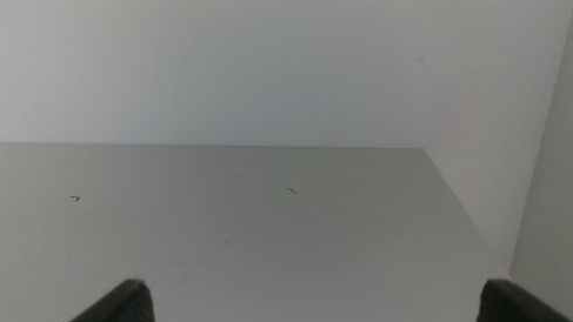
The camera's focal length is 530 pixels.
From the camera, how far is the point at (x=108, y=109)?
It's about 25.2 inches away.

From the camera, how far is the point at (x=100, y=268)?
It's about 16.7 inches away.

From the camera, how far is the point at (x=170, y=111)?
It's about 25.3 inches away.

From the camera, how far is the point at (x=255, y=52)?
It's about 24.2 inches away.

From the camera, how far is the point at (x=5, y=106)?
It's about 25.0 inches away.

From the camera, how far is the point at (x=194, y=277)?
It's about 16.4 inches away.

